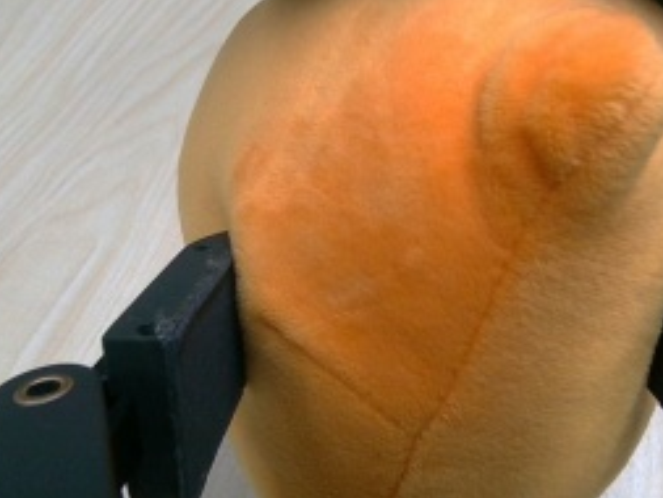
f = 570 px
Is the orange plush at pixel (452, 239) more remote from the camera than the spot at (14, 331)? Yes or no?
No.
Find the depth of the spot at (436, 363). A rough figure will do.
7 cm.
Depth of the spot at (452, 289) from the viewer? A rough figure will do.
7 cm.
How much farther into the scene does the spot at (208, 58) lie than the spot at (433, 389)? A rough figure will do.
21 cm.
